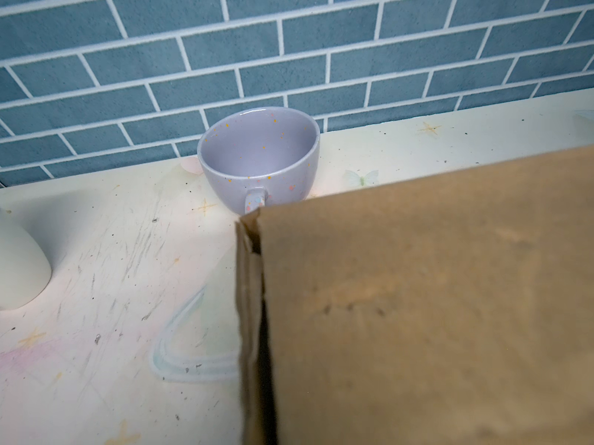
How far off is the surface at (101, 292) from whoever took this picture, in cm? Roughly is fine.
Estimated at 23 centimetres.
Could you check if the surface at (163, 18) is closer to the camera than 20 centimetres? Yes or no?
No.
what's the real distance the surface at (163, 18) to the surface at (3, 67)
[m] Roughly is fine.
Close to 0.21 metres.
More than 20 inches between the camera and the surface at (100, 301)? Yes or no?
No.
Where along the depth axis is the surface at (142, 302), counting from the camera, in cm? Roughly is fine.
The depth is 22 centimetres.
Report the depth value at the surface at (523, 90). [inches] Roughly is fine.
Looks like 18 inches.
